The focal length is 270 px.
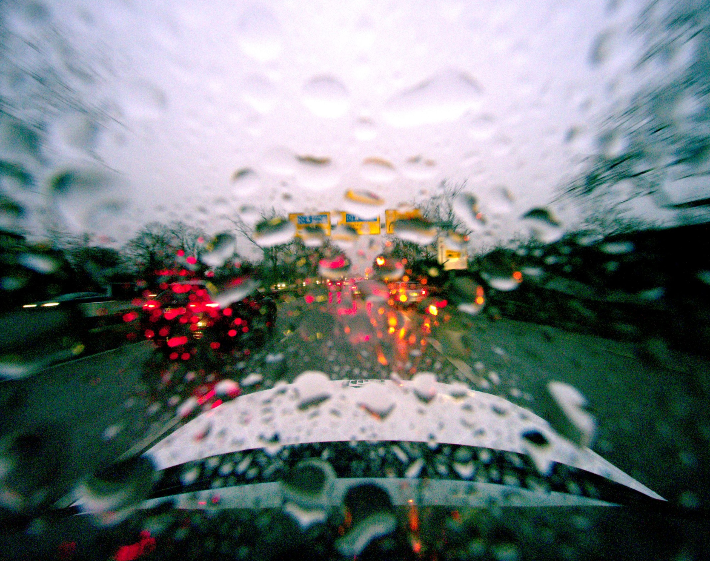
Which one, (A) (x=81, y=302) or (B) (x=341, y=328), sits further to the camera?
(B) (x=341, y=328)

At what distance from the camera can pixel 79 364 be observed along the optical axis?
5.40m

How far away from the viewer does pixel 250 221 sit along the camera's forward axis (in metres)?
20.4

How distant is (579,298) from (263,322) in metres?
10.7

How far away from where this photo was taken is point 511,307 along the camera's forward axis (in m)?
11.4

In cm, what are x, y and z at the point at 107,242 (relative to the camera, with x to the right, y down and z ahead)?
(-3384, -481, 3556)

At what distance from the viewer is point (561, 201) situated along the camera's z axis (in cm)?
1039

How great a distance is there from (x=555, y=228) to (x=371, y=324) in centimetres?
2423

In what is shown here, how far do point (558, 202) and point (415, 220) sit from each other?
11519 mm

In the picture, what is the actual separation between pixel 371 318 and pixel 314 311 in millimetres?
4648

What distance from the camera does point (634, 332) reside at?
676cm

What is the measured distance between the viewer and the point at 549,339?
6693 mm

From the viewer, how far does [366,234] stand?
21483 mm

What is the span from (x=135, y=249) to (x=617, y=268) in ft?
183

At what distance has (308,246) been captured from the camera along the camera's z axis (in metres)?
21.6

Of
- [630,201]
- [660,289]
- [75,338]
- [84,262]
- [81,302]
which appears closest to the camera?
[81,302]

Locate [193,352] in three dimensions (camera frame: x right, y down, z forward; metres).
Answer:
(-3.26, 1.42, 5.19)

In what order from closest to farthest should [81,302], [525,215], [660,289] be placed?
[81,302] < [660,289] < [525,215]

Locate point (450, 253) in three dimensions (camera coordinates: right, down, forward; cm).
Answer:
(732, -205, 2160)

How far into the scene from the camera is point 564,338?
6.81 meters

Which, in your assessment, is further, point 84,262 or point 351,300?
point 84,262

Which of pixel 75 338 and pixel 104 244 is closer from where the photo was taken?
pixel 75 338

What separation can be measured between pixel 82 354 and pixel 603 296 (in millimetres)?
16212
